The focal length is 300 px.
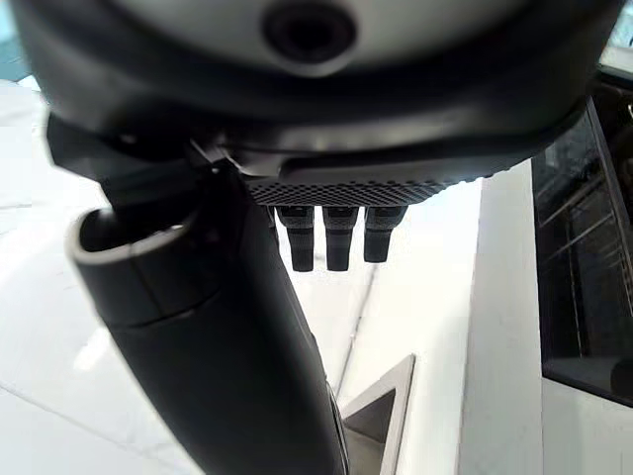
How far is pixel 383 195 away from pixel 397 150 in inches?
1.15

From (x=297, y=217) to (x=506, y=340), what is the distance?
151 millimetres

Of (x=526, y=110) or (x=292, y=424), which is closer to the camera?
(x=526, y=110)

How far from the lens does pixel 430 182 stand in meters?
0.07

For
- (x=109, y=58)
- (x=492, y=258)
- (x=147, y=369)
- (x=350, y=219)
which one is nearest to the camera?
(x=109, y=58)

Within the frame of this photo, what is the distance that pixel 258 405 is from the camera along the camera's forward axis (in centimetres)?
6.7

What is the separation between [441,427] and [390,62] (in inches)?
8.12

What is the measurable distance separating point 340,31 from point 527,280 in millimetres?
228

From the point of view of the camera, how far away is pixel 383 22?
36 millimetres

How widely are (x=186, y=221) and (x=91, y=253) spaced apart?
0.02 meters

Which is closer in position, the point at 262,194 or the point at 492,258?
the point at 262,194

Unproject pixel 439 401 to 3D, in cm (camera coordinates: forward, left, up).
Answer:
(19.9, -8.2, -9.9)

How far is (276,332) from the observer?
0.07 meters

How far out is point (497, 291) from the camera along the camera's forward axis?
20.4 centimetres

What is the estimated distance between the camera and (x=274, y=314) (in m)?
0.07

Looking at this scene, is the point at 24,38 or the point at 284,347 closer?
the point at 24,38

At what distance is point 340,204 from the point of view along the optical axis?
0.10m

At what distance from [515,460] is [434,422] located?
0.167ft

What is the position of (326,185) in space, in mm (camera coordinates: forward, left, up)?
(71, -2, 16)

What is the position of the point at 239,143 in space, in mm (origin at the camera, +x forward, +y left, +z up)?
(52, 14, 19)

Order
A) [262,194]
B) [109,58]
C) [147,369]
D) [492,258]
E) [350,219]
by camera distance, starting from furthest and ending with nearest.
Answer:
[492,258] → [350,219] → [262,194] → [147,369] → [109,58]

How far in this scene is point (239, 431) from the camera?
6.7cm

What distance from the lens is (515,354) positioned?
17.9cm
